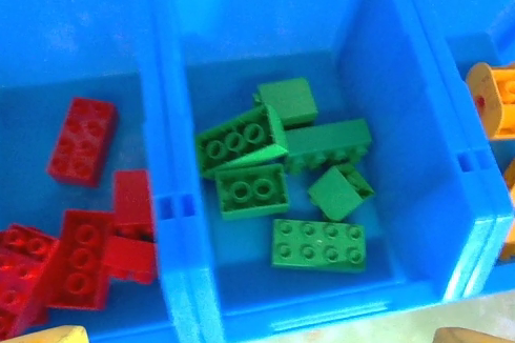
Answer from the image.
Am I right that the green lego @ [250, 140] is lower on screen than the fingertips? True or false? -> false
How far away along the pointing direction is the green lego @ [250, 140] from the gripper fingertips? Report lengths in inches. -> 7.8 inches
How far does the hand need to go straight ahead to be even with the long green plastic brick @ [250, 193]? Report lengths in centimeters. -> 18.5 centimeters
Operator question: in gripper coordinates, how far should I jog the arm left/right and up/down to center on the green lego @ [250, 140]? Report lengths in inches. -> left: 0.3 inches; down: 1.4 inches
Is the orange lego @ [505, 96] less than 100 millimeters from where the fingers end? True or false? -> false
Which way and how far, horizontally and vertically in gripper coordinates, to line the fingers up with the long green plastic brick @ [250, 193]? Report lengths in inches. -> left: 0.3 inches; down: 2.7 inches
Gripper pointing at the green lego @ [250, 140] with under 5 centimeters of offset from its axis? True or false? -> true
